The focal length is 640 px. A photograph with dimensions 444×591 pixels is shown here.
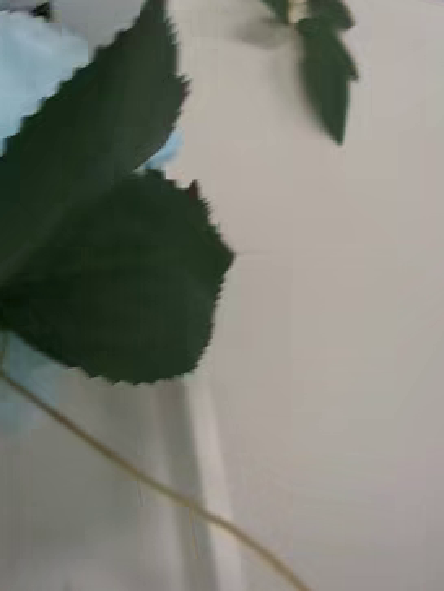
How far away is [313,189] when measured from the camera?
0.413 meters

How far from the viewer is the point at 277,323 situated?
372 mm

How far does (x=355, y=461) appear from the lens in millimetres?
368

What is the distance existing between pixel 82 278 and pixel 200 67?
240mm

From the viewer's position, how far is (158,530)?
30.5 centimetres

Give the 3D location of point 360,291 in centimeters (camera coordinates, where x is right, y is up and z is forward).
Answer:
(8.6, 0.3, 40.4)

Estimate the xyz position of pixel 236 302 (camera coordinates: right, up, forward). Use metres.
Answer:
(0.008, -0.003, 0.364)

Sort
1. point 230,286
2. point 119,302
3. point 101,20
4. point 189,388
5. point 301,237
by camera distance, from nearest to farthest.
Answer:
point 119,302
point 101,20
point 189,388
point 230,286
point 301,237

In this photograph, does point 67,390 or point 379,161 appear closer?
point 67,390

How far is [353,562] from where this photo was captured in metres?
0.350

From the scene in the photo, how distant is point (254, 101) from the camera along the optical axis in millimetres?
415

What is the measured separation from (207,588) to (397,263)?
235 millimetres

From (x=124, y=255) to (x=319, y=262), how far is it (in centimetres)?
20.0

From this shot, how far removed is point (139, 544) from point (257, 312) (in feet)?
0.451

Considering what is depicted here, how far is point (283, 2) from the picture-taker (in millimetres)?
421

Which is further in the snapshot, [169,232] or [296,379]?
[296,379]

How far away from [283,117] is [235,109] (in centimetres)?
3.6

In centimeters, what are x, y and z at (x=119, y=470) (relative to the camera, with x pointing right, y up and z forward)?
(-4.8, -8.1, 30.5)

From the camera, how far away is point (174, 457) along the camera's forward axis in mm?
306

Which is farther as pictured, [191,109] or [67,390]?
[191,109]

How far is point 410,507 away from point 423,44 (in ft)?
1.157

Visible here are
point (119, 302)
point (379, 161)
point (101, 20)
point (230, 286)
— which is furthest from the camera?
point (379, 161)

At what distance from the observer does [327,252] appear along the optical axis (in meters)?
0.402
